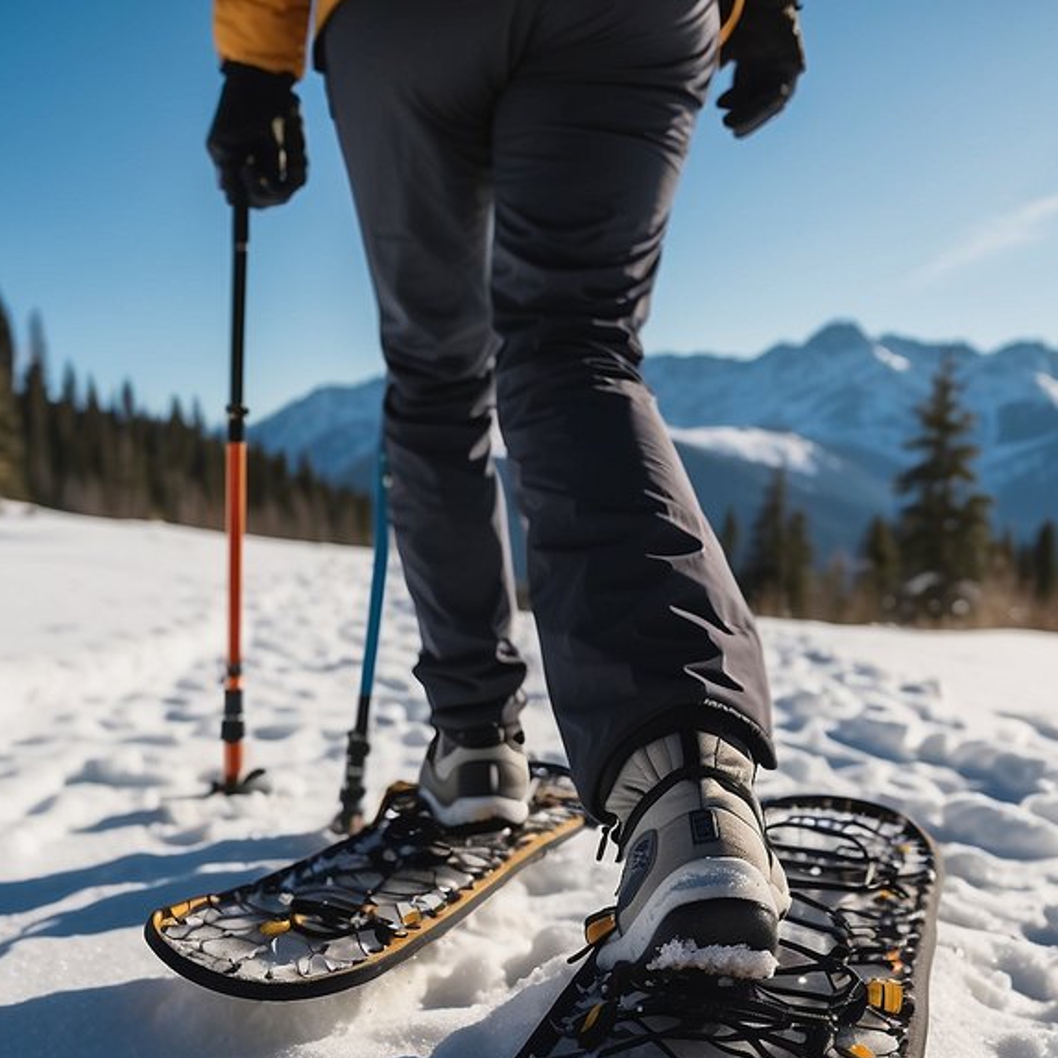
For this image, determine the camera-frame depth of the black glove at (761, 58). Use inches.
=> 50 inches
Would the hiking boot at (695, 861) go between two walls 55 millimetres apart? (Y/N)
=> N
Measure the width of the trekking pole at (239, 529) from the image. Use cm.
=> 2 centimetres
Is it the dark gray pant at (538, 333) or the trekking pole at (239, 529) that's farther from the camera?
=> the trekking pole
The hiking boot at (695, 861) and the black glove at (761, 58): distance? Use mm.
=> 906 millimetres
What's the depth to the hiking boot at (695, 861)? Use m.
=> 0.88 metres
